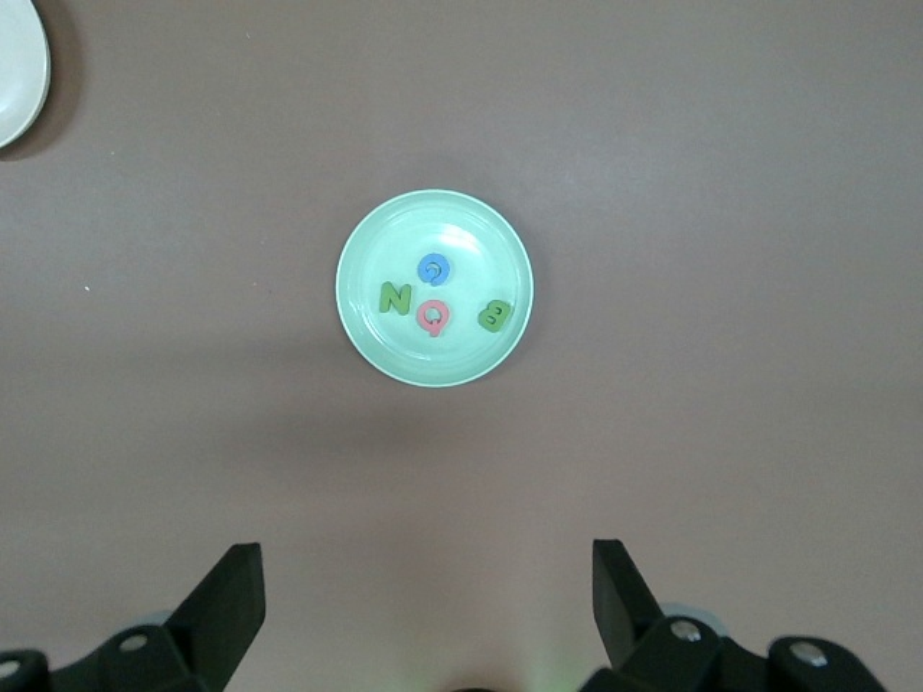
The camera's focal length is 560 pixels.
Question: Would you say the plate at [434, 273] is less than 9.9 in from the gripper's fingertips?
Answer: no

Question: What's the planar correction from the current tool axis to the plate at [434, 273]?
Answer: left by 0.6 in; up by 3.5 in

